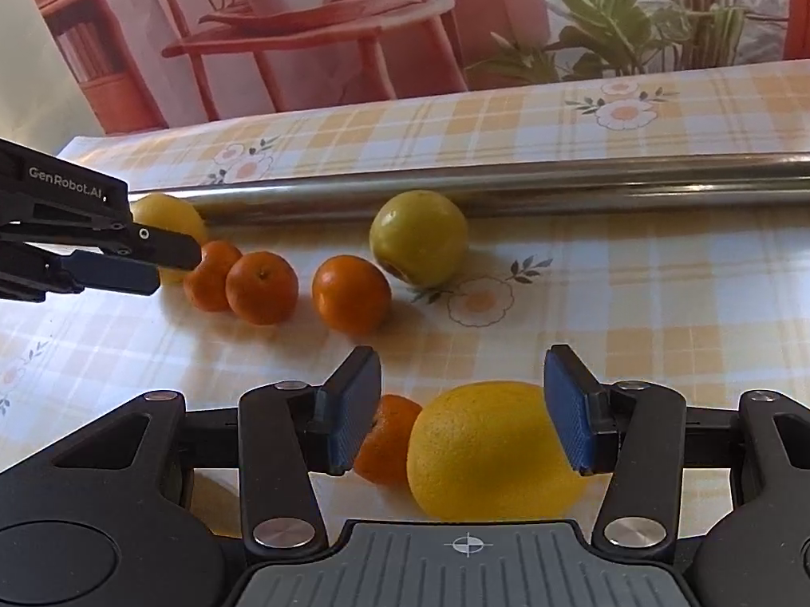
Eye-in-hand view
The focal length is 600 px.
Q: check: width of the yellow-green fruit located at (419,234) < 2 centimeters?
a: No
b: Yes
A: a
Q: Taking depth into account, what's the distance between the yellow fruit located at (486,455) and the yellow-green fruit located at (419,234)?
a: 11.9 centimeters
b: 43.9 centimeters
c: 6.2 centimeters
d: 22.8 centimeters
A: a
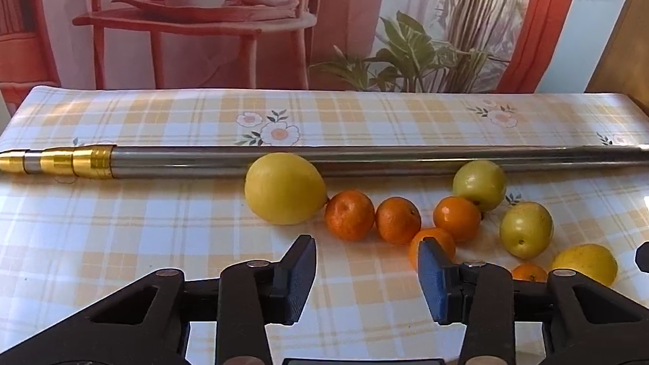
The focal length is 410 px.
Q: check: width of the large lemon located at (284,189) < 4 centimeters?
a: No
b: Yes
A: a
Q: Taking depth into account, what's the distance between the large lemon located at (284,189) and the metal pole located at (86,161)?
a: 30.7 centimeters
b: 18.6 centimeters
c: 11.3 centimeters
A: b
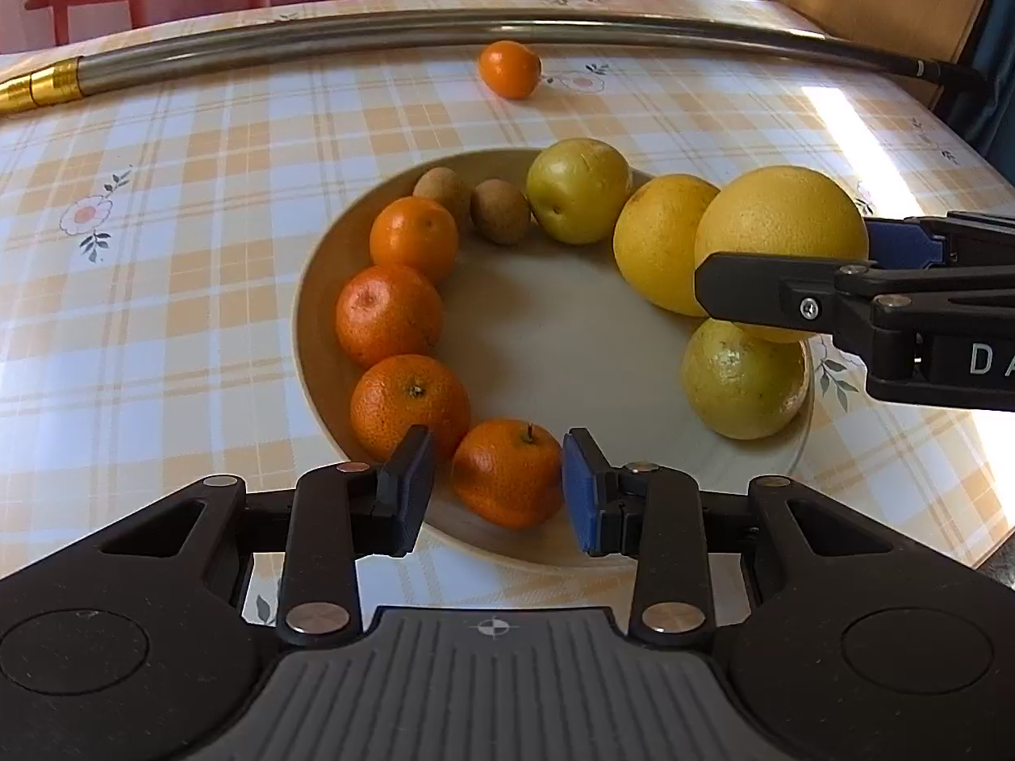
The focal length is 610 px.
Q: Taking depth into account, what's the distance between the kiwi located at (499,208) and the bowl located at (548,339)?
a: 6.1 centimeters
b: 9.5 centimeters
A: a
